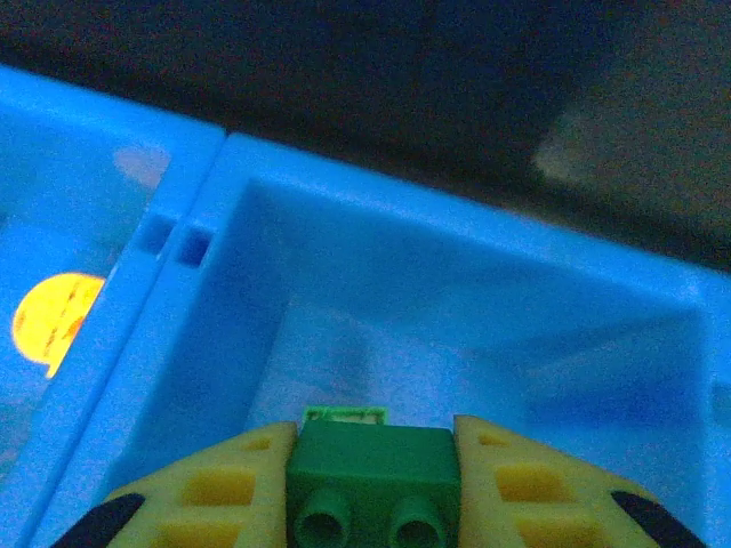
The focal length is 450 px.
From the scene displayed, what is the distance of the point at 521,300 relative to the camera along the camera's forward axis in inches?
5.72

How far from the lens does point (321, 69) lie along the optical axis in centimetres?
20.3

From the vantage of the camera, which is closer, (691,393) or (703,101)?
(691,393)

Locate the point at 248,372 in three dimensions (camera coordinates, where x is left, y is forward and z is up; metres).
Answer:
(0.049, 0.184, -0.039)

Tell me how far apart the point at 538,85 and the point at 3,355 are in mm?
264

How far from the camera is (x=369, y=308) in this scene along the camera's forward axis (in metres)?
0.197

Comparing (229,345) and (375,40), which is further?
(375,40)

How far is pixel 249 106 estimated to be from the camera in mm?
242

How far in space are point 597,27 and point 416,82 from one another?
0.237ft

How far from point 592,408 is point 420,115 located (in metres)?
0.145

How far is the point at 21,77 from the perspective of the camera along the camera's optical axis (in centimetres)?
12.8

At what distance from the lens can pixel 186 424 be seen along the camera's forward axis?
12.9 centimetres

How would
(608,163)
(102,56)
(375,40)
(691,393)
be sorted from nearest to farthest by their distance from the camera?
1. (691,393)
2. (375,40)
3. (608,163)
4. (102,56)

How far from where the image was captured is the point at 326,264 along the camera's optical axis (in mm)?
164

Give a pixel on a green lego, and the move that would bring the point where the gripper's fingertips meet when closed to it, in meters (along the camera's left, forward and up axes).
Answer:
(371, 473), offset (0.001, -0.016, 0.001)

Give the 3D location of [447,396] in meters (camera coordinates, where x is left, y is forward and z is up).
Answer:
(-0.038, 0.213, -0.056)

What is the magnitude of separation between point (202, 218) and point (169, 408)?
5.0cm

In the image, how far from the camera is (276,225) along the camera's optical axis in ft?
0.479
